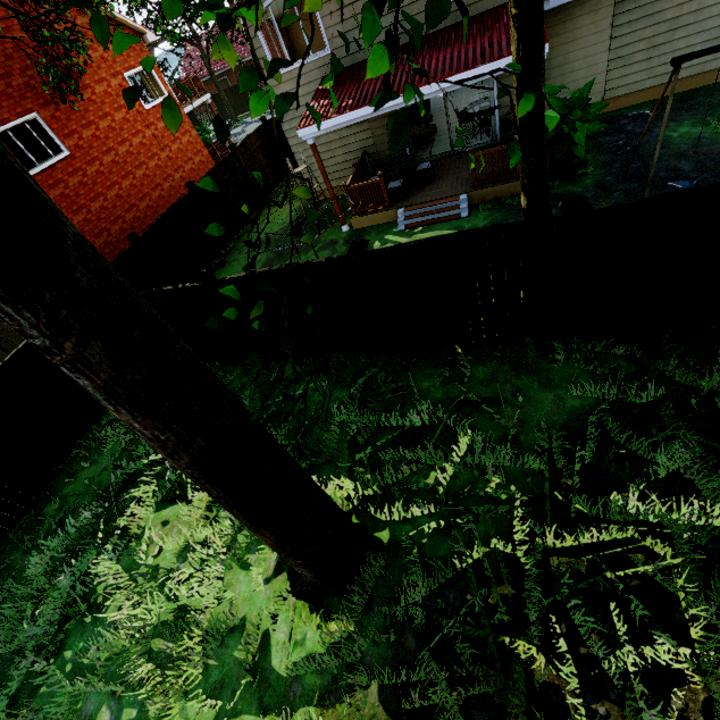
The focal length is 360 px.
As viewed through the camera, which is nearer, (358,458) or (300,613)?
(300,613)

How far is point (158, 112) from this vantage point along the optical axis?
17.6m

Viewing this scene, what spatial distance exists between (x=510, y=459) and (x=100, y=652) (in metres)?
6.69

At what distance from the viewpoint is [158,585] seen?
573cm

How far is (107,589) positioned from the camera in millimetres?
6032

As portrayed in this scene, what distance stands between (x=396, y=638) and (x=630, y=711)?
89.9 inches

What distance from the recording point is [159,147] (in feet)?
57.5

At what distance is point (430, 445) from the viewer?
565 cm

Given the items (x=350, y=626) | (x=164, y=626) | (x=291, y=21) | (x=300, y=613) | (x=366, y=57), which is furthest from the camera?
(x=366, y=57)

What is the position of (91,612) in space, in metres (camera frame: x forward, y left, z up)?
(5.85, 4.32, -4.07)

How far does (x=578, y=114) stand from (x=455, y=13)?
4.75 metres

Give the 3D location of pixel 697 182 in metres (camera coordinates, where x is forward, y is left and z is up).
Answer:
(7.83, -7.30, 3.83)

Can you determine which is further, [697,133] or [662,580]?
[697,133]

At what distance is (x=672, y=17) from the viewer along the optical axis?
964cm

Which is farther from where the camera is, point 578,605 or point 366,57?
point 366,57

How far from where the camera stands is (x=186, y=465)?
9.87 ft

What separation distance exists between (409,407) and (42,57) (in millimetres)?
18329

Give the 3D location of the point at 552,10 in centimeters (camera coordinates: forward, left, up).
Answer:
(1001, -530, 959)

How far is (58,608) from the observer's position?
6112mm

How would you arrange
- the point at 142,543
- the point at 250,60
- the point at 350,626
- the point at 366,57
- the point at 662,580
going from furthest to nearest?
the point at 250,60 > the point at 366,57 > the point at 142,543 > the point at 350,626 > the point at 662,580

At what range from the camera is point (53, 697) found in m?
5.17

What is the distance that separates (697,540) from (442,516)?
2.80m

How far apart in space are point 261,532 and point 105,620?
13.9ft
